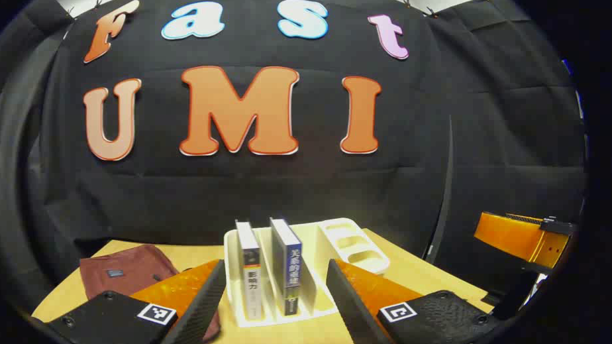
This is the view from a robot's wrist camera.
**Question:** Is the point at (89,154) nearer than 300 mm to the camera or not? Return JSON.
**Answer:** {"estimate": false}

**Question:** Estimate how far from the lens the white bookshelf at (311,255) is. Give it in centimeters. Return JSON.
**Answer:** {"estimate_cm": 60.8}

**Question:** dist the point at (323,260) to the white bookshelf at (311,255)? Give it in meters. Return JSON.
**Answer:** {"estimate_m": 0.067}

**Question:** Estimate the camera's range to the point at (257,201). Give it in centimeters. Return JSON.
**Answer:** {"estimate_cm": 69.8}

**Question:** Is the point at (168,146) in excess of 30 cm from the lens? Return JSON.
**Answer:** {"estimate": true}

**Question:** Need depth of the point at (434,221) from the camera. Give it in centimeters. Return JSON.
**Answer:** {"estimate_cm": 96.4}

